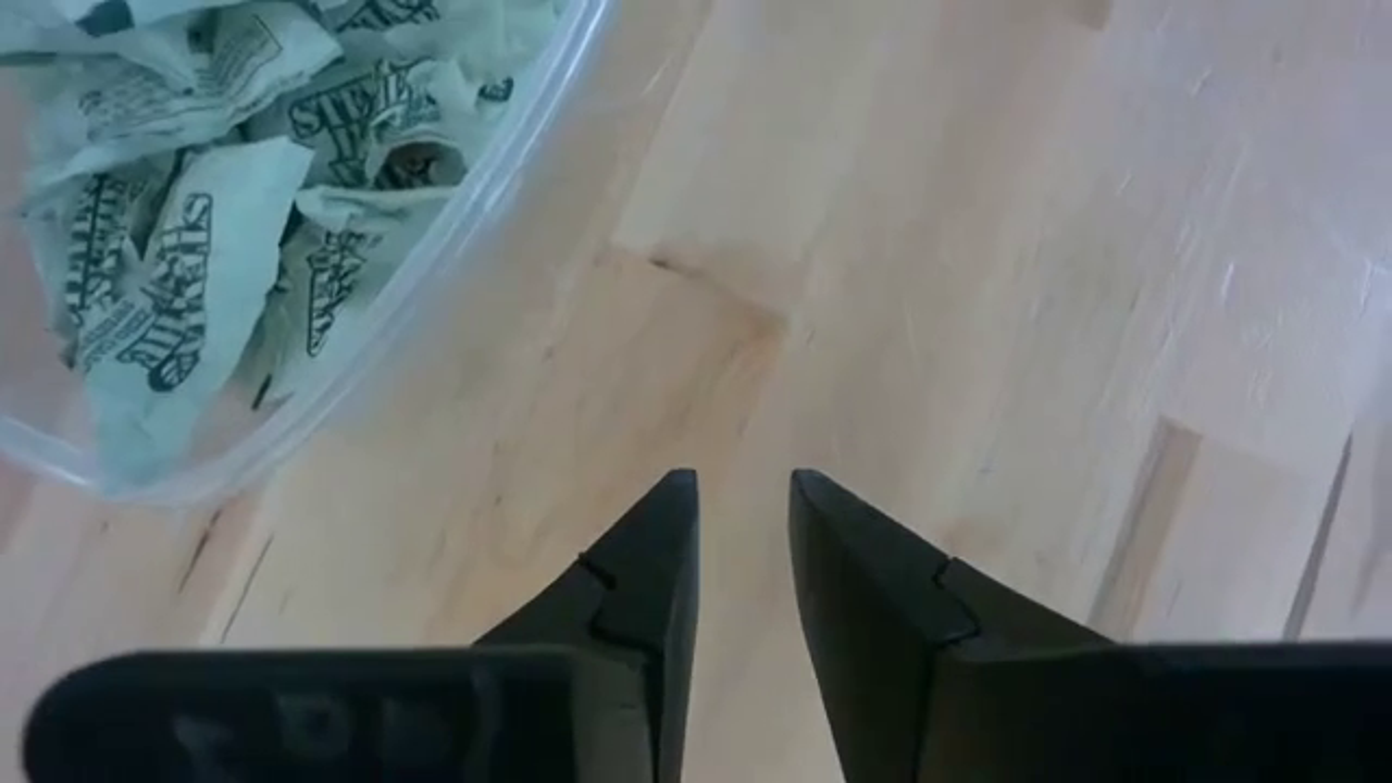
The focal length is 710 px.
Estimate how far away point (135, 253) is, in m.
0.119
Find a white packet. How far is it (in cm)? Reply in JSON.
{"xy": [162, 338], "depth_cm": 10.8}
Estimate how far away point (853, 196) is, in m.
0.160
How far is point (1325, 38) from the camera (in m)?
0.168
